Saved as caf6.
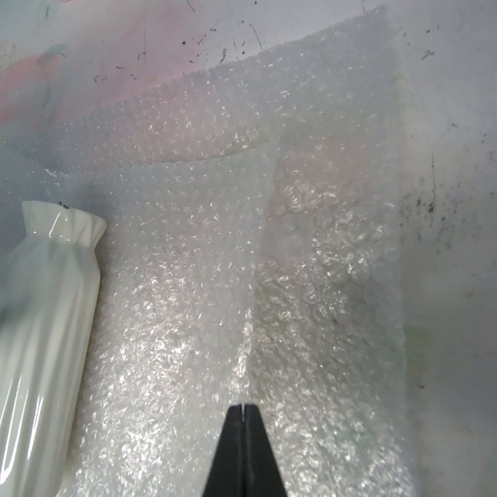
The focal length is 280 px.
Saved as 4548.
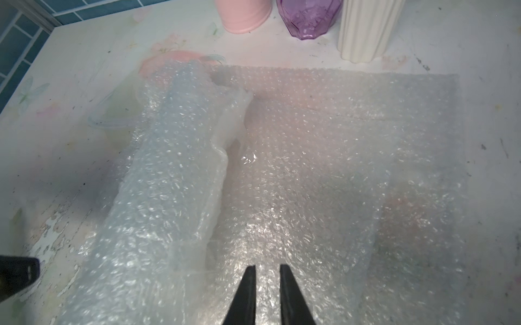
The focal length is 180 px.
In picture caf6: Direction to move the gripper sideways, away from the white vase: right.
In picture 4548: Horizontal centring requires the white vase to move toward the left.
